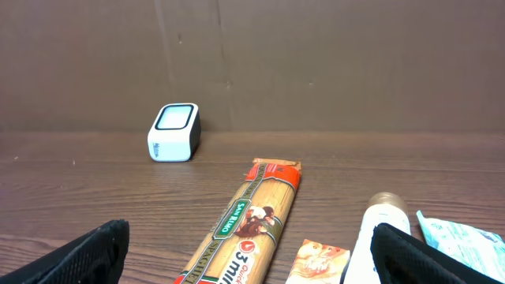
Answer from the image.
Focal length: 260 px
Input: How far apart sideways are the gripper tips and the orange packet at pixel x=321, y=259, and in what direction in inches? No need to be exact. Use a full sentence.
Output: Relative to the jaws, the side-to-side position of the orange packet at pixel x=321, y=259 is 3 inches right.
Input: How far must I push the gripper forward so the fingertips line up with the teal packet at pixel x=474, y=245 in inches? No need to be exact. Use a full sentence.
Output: The approach depth from the fingertips to the teal packet at pixel x=474, y=245 is about 5 inches.
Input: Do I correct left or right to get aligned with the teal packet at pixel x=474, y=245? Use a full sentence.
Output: Relative to the gripper, the teal packet at pixel x=474, y=245 is on the right.
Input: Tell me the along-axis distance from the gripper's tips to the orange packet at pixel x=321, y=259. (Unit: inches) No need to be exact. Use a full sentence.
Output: Moving straight along its axis, the tool tip reaches the level of the orange packet at pixel x=321, y=259 after 5 inches.
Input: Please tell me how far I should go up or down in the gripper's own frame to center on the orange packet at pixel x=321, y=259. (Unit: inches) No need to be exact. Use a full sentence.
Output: On the wrist cam picture, the orange packet at pixel x=321, y=259 is away from where the fingers aim, vertically, by 6 inches down.
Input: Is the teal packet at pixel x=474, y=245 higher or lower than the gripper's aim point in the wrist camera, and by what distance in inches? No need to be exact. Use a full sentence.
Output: Measured in the wrist cam image, the teal packet at pixel x=474, y=245's vertical distance from the end effector's aim line is 6 inches down.
